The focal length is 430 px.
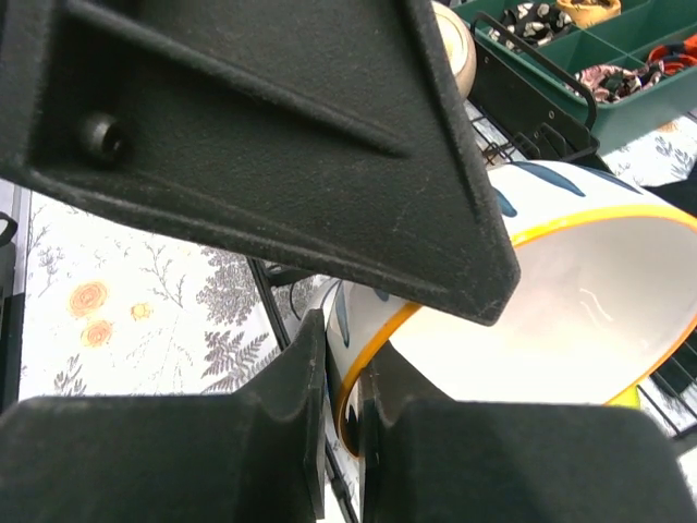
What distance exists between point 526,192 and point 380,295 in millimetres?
39

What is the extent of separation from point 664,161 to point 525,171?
0.44 metres

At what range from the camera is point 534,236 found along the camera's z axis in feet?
0.26

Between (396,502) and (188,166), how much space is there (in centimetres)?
5.4

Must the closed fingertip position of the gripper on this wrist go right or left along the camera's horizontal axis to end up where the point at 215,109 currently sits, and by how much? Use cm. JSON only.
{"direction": "left", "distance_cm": 1.8}

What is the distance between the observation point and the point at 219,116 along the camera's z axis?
2.49 inches

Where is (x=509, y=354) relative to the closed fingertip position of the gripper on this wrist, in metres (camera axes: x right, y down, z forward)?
(0.063, 0.015, 0.015)

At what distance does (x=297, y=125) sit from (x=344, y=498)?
10.77 inches

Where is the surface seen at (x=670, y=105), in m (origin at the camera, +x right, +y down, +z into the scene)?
(0.321, -0.161, 0.422)

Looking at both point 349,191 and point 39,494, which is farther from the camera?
point 349,191

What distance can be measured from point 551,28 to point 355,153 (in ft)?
1.71

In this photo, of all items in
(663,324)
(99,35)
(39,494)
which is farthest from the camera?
(663,324)

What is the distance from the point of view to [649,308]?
138 mm

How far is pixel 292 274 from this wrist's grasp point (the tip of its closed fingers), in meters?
0.14

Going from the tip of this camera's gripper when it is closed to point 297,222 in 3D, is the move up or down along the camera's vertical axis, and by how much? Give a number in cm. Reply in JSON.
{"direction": "up", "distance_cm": 2.6}

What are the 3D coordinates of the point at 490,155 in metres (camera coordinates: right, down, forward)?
(0.144, -0.113, 0.432)

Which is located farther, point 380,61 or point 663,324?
point 663,324

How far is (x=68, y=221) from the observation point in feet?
1.41

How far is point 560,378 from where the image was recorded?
160mm

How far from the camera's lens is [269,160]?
66 millimetres

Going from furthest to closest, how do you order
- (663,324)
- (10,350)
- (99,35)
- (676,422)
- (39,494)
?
(10,350), (676,422), (663,324), (99,35), (39,494)

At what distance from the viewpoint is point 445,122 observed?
67 millimetres

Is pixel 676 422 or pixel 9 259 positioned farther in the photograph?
pixel 9 259

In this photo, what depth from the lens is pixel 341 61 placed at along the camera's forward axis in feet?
0.20

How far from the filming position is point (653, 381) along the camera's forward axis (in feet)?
1.01

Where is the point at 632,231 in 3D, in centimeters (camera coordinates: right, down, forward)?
(8.1, -1.0, 12.1)

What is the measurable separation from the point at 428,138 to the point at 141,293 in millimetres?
369
